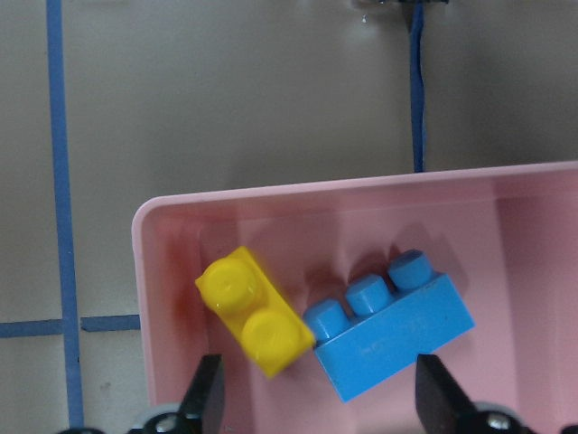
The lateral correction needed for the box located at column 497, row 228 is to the right.
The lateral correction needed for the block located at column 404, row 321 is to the right.
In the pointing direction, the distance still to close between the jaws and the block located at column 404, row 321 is 3.8 inches.
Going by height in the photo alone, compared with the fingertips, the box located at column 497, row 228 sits higher.
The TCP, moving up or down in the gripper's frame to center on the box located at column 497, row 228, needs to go 1.4 inches up.
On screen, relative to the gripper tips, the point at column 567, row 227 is higher.
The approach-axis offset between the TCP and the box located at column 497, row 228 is 5.5 inches.
